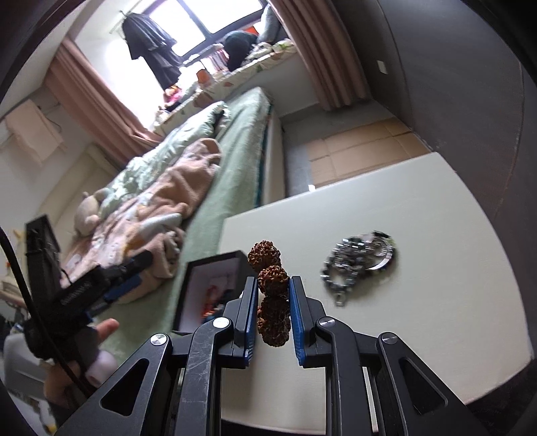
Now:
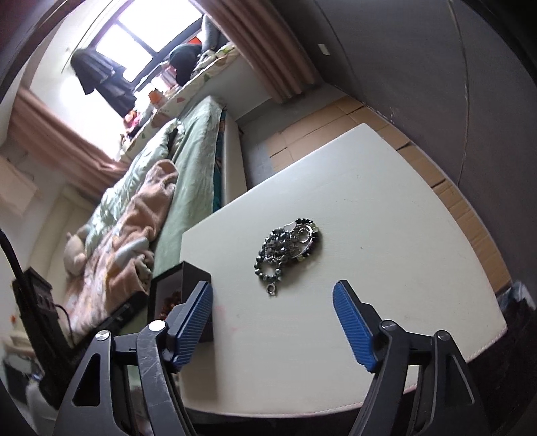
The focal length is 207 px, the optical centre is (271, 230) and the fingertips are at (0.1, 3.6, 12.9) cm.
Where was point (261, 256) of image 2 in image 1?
[329, 262]
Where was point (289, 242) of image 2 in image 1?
[365, 253]
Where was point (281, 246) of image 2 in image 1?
[358, 256]
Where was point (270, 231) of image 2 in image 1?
[342, 237]
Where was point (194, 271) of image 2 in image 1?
[245, 263]
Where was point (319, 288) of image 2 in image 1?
[392, 306]
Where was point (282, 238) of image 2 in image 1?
[360, 248]
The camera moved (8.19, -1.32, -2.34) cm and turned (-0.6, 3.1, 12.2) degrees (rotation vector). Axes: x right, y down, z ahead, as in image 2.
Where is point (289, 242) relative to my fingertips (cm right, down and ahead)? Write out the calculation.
Same point in image 1: (365, 253)
Lens distortion: too large to triangulate
Depth by eye ≈ 25.9 cm
Right of the camera = (x − centre x) × depth ÷ focal length = (289 − 271) × 25.9 ÷ 207 = 2.3 cm
Down from the camera = (y − centre y) × depth ÷ focal length = (242 − 230) × 25.9 ÷ 207 = 1.5 cm
From the fingertips = (right, down, depth) − fingertips = (2.3, 1.5, 25.9) − (0.1, 3.6, 12.9) = (2.2, -2.1, 13.0) cm
Would the fingertips close on that exact spot? no
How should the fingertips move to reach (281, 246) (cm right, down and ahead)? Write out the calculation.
Same point in image 1: (358, 256)
Lens distortion: too large to triangulate
Depth by eye ≈ 25.9 cm
Right of the camera = (x − centre x) × depth ÷ focal length = (281 − 271) × 25.9 ÷ 207 = 1.3 cm
Down from the camera = (y − centre y) × depth ÷ focal length = (246 − 230) × 25.9 ÷ 207 = 2.0 cm
From the fingertips = (right, down, depth) − fingertips = (1.3, 2.0, 25.9) − (0.1, 3.6, 12.9) = (1.2, -1.6, 13.0) cm
Would the fingertips close on that exact spot? no
